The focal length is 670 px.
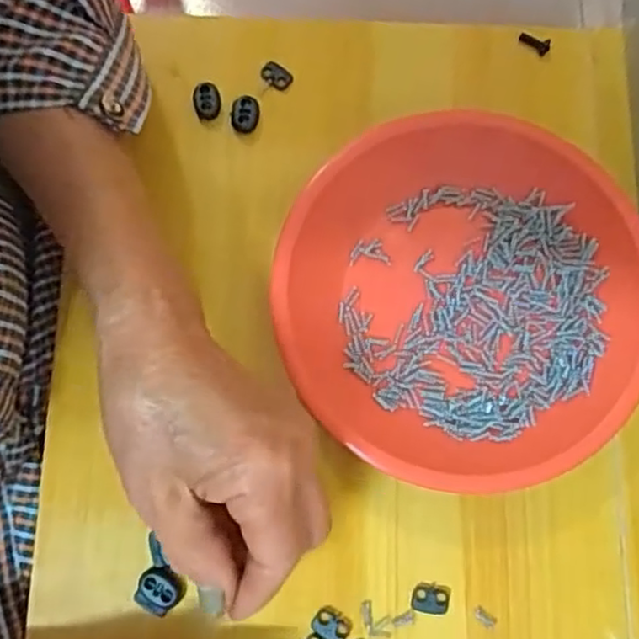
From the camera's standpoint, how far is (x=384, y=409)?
0.34m

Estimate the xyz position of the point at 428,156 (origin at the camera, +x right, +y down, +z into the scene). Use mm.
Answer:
(59, -89, 364)

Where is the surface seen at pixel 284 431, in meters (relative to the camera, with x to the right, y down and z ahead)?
(-0.013, 0.043, 0.260)

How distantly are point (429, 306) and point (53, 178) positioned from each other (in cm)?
19.3

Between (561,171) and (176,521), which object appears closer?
(176,521)

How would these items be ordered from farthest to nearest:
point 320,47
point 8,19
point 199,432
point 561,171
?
point 320,47
point 561,171
point 8,19
point 199,432

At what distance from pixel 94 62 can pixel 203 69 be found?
0.284 ft

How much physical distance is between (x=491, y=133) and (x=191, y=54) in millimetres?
179

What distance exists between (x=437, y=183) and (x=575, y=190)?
0.242 feet

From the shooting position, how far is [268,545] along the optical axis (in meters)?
0.26

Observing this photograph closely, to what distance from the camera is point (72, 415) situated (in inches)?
13.77

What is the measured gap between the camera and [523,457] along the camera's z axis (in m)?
0.32

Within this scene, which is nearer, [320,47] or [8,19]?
[8,19]

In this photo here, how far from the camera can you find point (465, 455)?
0.33m

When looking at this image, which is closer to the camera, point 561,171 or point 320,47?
point 561,171

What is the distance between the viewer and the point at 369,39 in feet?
1.30

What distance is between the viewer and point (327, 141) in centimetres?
38.7

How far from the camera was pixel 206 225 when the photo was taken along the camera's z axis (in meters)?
0.38

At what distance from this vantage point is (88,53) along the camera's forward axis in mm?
320

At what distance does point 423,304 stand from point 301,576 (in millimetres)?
152

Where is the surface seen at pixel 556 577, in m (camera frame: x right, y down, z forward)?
(0.118, 0.129, 0.327)

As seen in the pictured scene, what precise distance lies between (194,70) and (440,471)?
0.865ft

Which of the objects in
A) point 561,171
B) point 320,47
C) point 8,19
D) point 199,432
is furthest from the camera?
point 320,47
